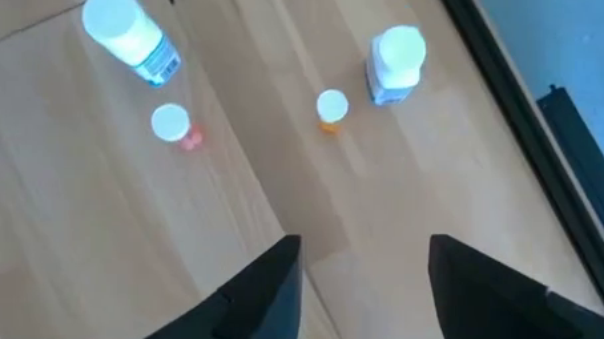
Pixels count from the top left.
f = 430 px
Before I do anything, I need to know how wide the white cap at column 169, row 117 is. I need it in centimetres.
2.7 centimetres
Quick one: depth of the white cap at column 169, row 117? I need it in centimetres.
31.5 centimetres
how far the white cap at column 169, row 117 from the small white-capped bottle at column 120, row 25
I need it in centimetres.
7.0 centimetres
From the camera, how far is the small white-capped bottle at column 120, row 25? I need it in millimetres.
296 millimetres
